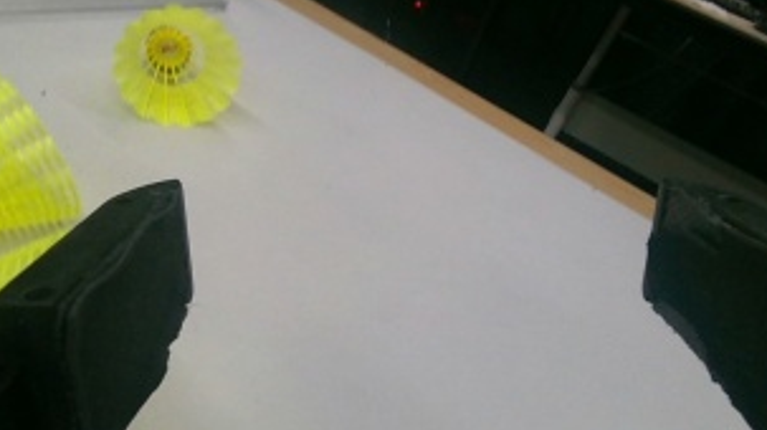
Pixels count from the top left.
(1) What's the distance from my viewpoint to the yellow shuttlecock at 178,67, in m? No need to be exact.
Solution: 0.30 m.
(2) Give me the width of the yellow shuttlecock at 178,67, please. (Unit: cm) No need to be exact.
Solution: 6 cm.
